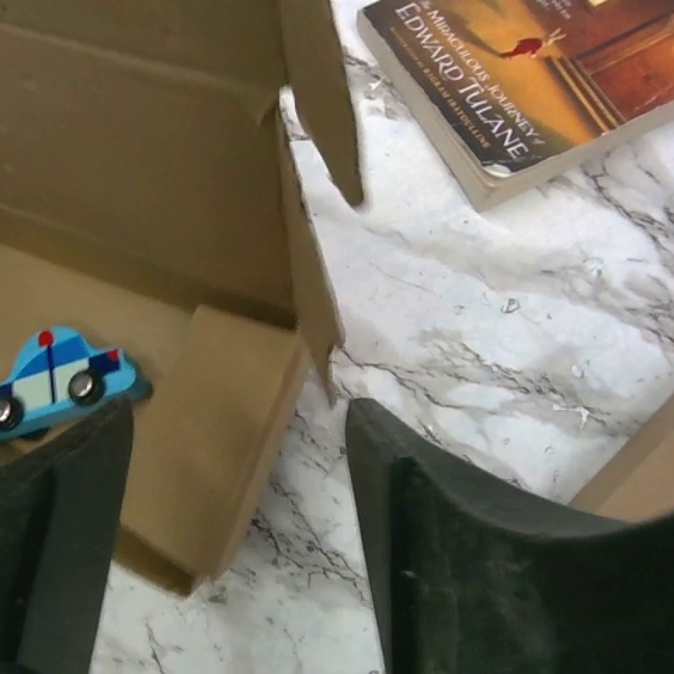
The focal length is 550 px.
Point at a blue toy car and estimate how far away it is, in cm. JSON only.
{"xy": [62, 378], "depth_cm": 23.8}
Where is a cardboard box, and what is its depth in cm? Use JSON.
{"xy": [113, 197], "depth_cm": 18.3}
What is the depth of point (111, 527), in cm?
12.7
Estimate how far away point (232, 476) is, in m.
0.189
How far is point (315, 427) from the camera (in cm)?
25.4
